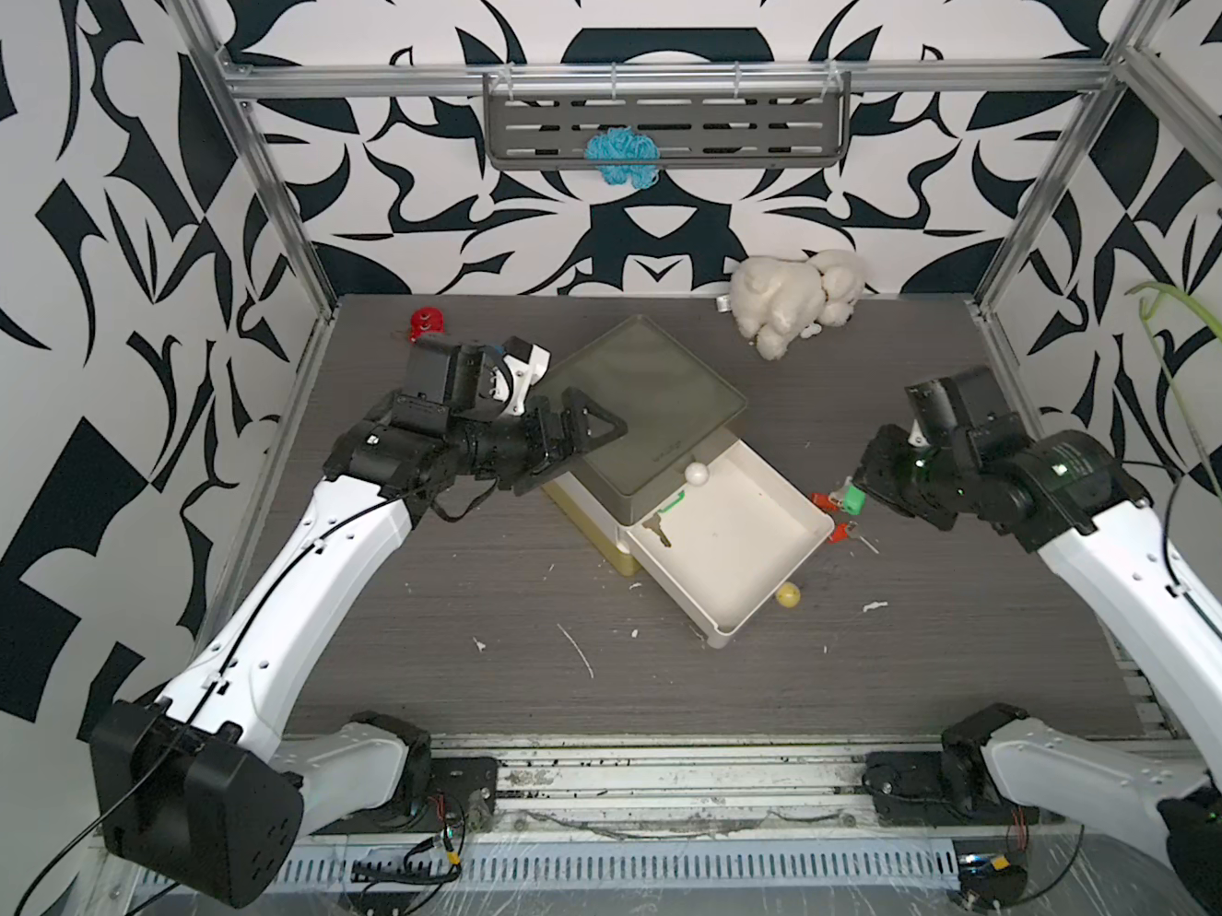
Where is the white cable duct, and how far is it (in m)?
(457, 864), 0.695 m
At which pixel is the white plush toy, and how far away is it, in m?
(773, 300), 1.105 m
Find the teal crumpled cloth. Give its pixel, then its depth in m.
(622, 156), 0.925 m
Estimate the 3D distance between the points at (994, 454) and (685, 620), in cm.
41.4
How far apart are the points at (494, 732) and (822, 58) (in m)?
0.942
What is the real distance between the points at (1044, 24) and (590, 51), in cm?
59.6
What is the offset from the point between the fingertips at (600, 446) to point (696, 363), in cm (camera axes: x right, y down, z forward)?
11.4, -8.9, 13.4
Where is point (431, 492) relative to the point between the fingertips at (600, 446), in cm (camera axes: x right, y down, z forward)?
-12.5, 1.6, -18.5
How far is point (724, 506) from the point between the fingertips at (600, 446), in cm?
23.9
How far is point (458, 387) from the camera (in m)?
0.596
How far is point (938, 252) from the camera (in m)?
1.201
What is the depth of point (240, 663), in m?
0.420
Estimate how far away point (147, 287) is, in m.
0.821
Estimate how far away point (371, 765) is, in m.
0.601
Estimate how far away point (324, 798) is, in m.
0.527
